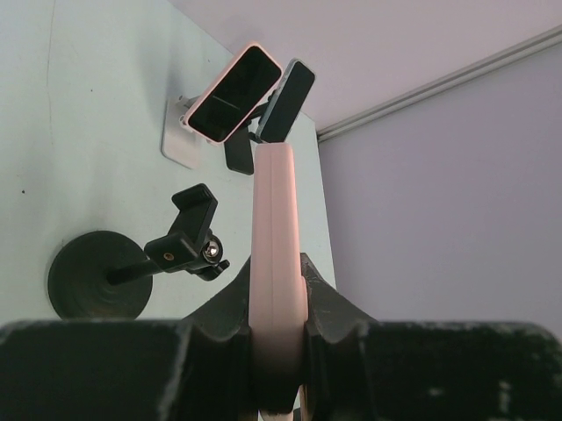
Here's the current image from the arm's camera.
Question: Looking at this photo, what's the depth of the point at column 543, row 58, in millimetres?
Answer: Close to 756 millimetres.

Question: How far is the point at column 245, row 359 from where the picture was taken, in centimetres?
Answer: Estimated at 7.0 centimetres.

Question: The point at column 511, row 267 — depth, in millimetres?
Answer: It's 710 millimetres away.

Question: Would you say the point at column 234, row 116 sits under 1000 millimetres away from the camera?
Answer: Yep.

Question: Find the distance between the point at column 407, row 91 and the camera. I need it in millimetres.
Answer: Close to 898 millimetres.

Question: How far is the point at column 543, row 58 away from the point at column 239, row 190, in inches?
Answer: Looks like 29.0 inches.

